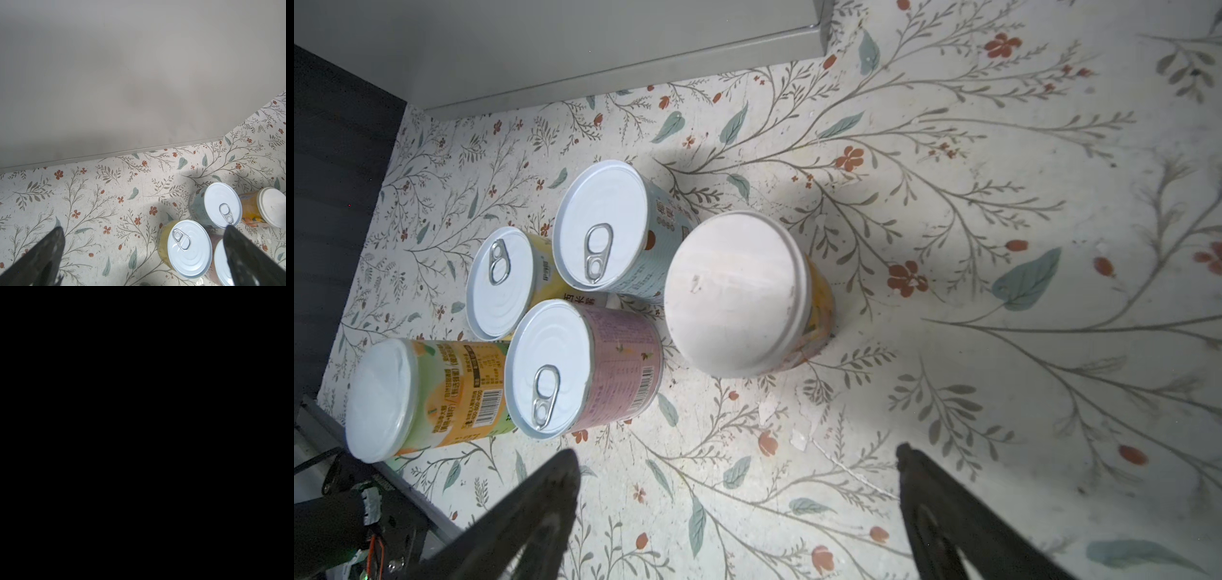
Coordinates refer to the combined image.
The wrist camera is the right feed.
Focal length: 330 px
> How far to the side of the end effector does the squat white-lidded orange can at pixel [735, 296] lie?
1 mm to the left
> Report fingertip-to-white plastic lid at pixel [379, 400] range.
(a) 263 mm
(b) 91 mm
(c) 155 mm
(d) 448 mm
a
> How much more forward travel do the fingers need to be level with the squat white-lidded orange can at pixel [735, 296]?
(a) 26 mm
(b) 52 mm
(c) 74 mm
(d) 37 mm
b
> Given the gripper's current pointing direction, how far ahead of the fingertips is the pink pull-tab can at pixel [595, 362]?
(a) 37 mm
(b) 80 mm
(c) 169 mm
b
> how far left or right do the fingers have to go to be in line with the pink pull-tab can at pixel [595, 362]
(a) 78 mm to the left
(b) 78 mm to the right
a
